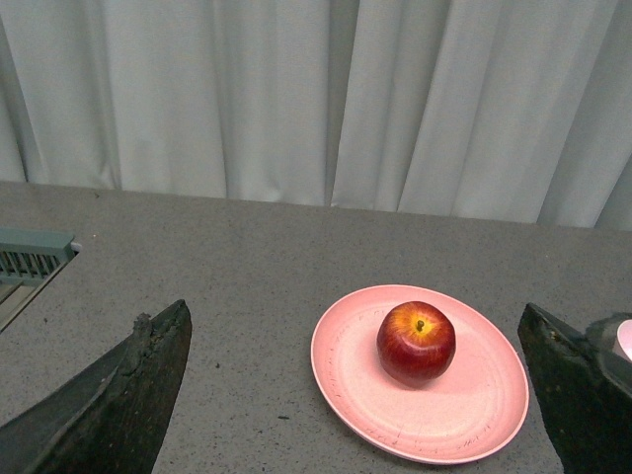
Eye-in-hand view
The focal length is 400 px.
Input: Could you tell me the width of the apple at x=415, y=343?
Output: roughly 7.6 cm
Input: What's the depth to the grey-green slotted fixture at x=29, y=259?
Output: roughly 61.8 cm
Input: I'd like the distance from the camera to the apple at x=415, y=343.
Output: roughly 38.1 cm
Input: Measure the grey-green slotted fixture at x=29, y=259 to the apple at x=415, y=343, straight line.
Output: roughly 60.3 cm
